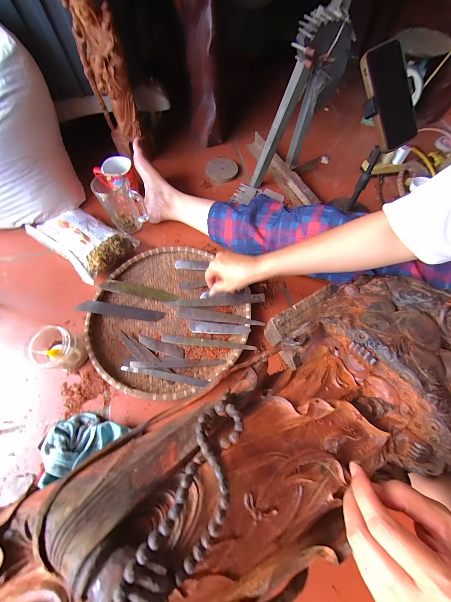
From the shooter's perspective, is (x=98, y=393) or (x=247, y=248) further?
(x=247, y=248)

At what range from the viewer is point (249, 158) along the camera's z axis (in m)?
0.730

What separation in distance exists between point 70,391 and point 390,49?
0.833 m

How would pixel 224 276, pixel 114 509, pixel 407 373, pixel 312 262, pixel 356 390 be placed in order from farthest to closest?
pixel 224 276, pixel 312 262, pixel 356 390, pixel 407 373, pixel 114 509

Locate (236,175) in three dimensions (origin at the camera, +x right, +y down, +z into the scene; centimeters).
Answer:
(3.5, -38.5, 71.0)

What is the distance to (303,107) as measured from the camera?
0.546m

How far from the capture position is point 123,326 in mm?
501

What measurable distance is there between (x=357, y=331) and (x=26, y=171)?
772 mm

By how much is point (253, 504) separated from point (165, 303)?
40.0 centimetres

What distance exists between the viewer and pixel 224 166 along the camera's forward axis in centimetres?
71.6

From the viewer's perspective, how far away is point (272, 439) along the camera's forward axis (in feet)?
0.740

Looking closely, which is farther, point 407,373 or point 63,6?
point 63,6

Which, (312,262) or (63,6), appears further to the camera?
(63,6)

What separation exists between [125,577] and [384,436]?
246 mm

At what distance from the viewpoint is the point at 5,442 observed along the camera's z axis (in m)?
0.415

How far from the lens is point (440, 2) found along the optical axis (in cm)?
62.5

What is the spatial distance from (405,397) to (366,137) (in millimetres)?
886

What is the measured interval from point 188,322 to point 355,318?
0.326 meters

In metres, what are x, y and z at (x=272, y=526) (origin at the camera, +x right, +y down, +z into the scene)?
(0.040, 0.193, 0.197)

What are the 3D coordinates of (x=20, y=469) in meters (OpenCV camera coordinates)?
(-0.351, 0.288, 0.395)

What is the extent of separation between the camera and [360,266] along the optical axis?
1.149ft

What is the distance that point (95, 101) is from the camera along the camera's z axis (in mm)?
666

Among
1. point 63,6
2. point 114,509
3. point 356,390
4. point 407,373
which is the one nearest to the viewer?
point 114,509
